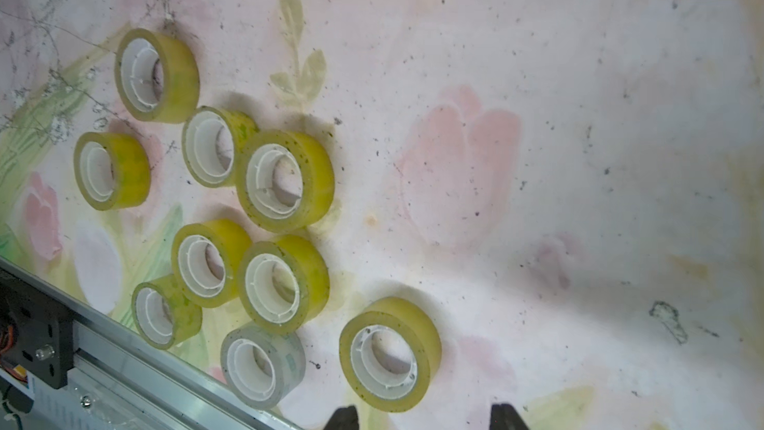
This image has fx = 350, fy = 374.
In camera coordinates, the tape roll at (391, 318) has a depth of 16 cm.
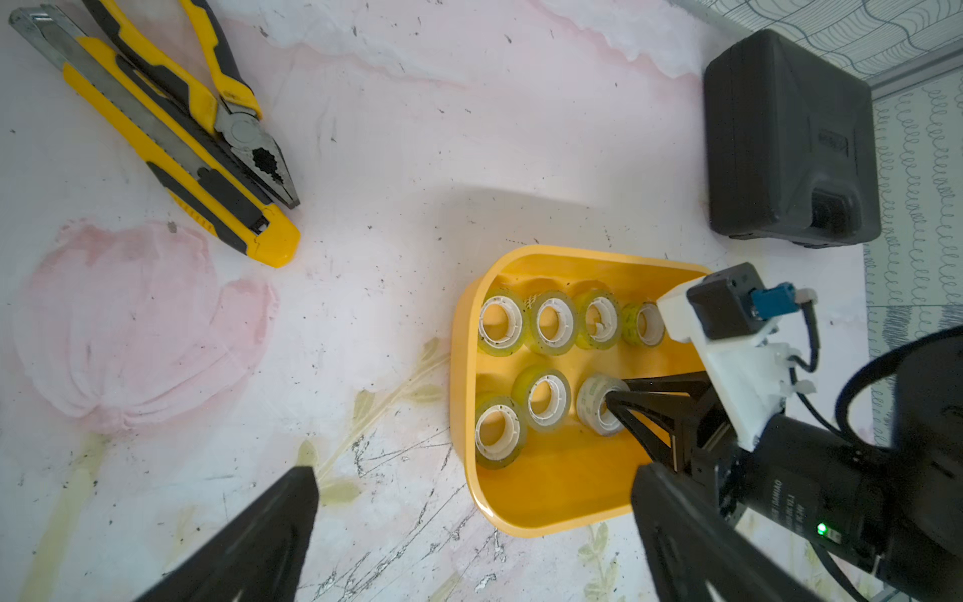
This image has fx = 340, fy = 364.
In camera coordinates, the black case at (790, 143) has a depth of 33 cm.
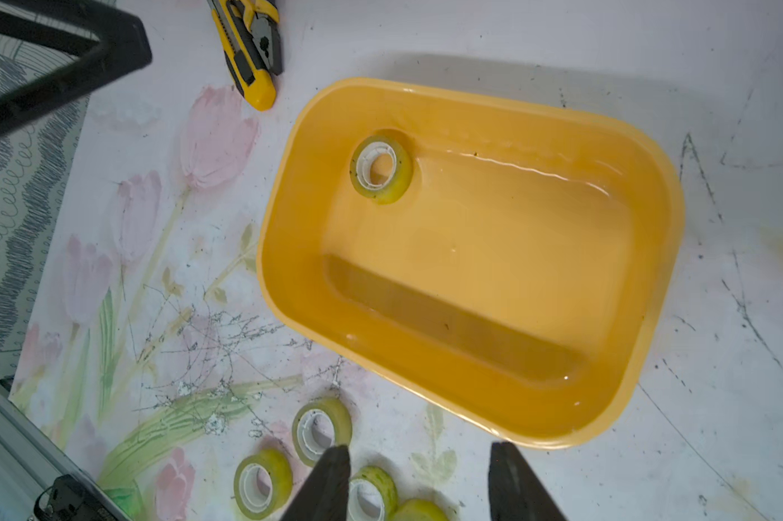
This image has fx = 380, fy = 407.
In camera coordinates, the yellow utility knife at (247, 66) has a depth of 36 cm.
